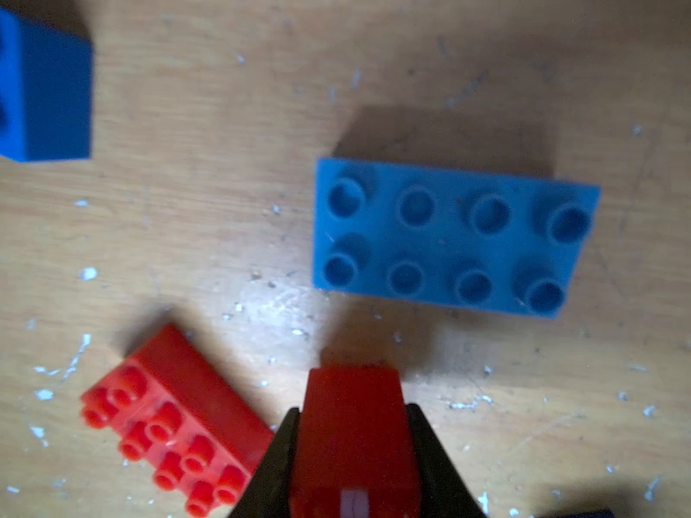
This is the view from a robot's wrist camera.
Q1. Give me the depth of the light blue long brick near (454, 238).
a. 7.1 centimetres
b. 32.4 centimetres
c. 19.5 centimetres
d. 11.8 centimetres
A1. a

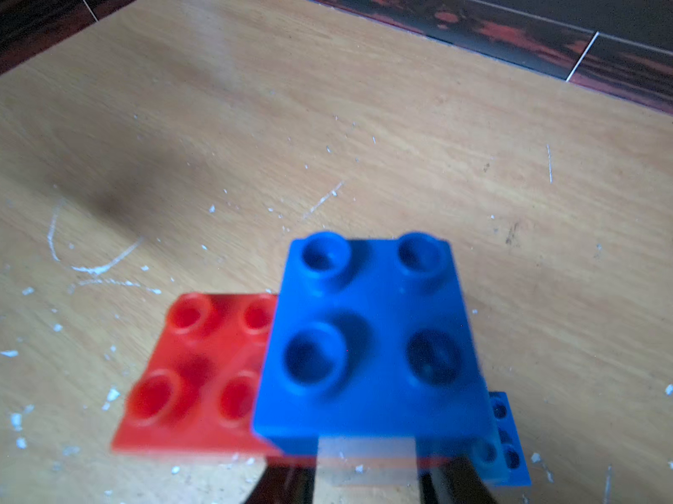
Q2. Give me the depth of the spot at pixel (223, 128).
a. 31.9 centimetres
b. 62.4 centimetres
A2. a

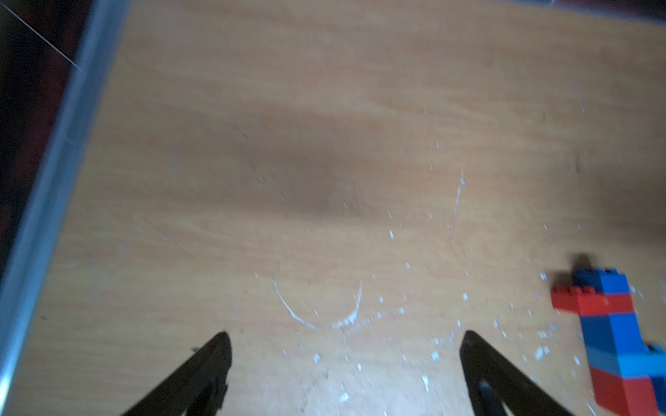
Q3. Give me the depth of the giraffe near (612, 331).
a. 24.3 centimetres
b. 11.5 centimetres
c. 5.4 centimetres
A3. a

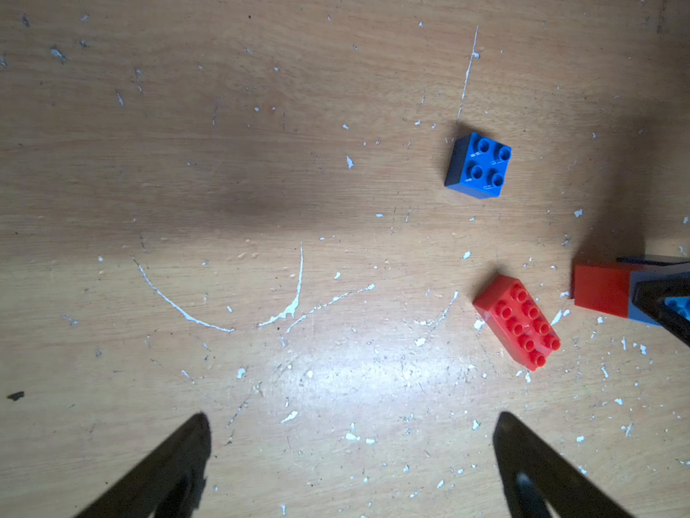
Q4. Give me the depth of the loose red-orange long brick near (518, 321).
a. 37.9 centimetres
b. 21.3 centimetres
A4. b

